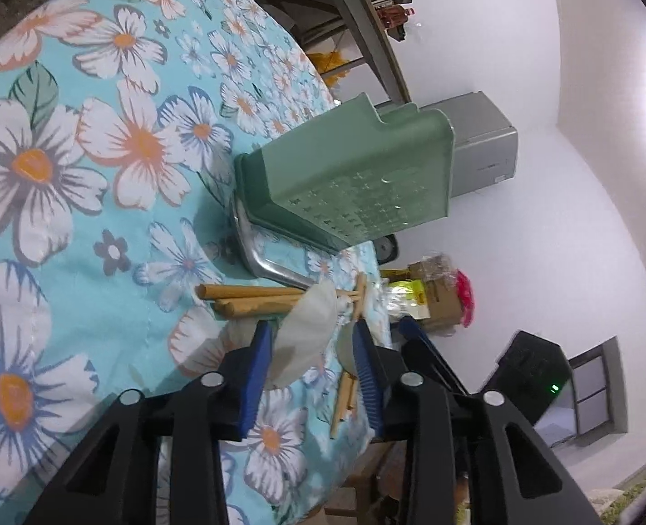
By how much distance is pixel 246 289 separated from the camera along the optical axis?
5.84 inches

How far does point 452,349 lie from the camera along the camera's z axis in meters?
1.909

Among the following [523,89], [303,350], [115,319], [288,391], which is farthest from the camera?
[523,89]

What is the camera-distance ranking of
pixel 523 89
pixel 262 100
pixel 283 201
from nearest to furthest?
1. pixel 283 201
2. pixel 262 100
3. pixel 523 89

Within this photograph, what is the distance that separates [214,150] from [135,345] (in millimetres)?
130

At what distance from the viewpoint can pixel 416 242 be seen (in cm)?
237.3

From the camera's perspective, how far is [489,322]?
1850 mm

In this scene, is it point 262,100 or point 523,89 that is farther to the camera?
point 523,89

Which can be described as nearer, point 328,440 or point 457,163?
point 328,440

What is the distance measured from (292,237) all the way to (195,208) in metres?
0.107

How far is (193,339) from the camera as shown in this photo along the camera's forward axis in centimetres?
11.1

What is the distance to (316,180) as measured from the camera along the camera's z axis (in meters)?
0.166

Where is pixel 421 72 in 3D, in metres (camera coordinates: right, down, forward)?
(0.827, -1.553, 1.797)

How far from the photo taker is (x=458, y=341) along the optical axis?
1914 mm

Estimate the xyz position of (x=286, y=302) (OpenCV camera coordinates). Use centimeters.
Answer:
(-2.4, 2.6, 17.7)

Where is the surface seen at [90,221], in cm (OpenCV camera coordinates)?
(-8.4, -1.5, 7.4)

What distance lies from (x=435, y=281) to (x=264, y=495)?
75.29 inches

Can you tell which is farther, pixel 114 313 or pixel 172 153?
pixel 172 153

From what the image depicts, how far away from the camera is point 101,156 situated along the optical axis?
0.080 metres

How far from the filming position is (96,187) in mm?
78

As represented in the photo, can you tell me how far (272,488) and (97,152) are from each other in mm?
182

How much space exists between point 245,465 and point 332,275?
8.40 inches

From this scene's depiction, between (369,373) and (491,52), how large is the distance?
8.866ft
